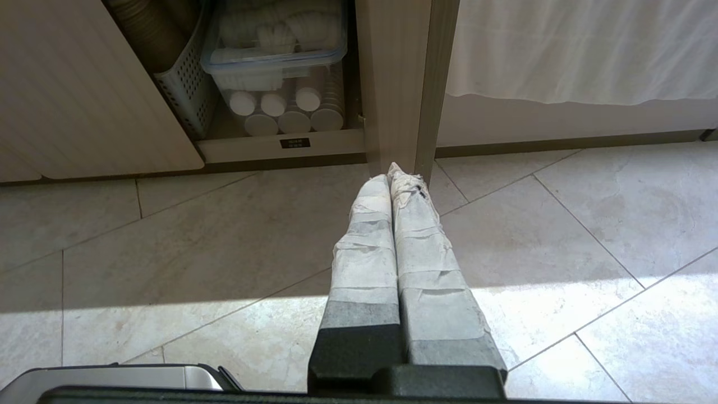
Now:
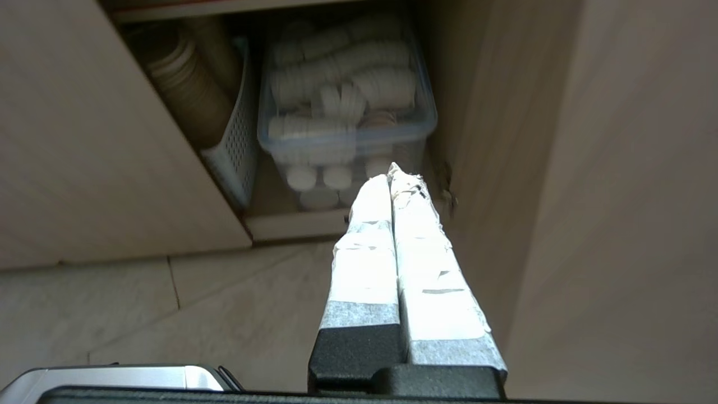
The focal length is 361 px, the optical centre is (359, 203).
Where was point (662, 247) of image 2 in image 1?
[390, 62]
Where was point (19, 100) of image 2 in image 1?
out of view
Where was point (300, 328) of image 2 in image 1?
[238, 233]
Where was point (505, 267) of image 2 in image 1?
[377, 153]
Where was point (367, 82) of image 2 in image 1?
[297, 24]
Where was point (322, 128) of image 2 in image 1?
[253, 55]
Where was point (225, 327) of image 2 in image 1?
[177, 232]
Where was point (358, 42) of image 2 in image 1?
out of view
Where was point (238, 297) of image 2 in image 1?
[191, 210]
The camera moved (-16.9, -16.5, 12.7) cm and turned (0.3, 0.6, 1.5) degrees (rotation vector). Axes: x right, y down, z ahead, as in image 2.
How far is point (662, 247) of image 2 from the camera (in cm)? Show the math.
Match in image 1: (390, 62)
Lens distortion: small
With the camera's turn undone = (390, 62) rotated by (-0.3, -0.6, -1.5) degrees = (382, 64)
Parallax in x = 382 - 662 = -280 px
Pixels from centre = 382 - 359 = 23 px
Depth = (focal length · move right - pixels from centre · move ahead) / parallax = (361 · (-16.9) - 23 · 12.7) / (-280) = (-6100.9 - 292.1) / (-280) = -6393 / (-280) = 22.8 cm
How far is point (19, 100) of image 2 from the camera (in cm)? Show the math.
Match in image 1: out of view, so can't triangulate
Depth by eye ≈ 41.7 cm
